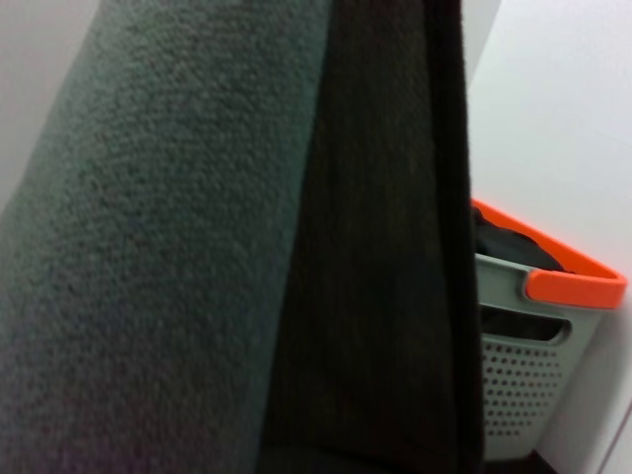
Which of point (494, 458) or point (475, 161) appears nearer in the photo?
point (494, 458)

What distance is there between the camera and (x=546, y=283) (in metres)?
0.456

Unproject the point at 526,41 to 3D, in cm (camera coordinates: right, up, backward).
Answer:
(24.1, 23.3, -71.1)

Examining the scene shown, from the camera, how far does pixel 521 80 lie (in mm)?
708

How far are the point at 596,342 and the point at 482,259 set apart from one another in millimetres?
200

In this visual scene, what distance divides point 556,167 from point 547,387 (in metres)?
0.242

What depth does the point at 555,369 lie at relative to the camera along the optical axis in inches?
20.30

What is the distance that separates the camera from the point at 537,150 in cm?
66.8

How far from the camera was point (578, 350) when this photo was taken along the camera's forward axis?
0.516 m

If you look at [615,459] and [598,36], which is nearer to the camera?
[615,459]

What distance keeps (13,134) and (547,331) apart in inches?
22.39

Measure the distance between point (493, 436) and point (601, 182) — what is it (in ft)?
0.870

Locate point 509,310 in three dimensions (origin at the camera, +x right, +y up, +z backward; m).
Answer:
(0.143, -0.055, -0.460)

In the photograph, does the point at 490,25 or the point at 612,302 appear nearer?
the point at 612,302

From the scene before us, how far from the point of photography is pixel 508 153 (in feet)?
2.330

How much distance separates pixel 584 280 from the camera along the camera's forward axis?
0.472m

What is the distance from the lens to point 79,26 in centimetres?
63.3
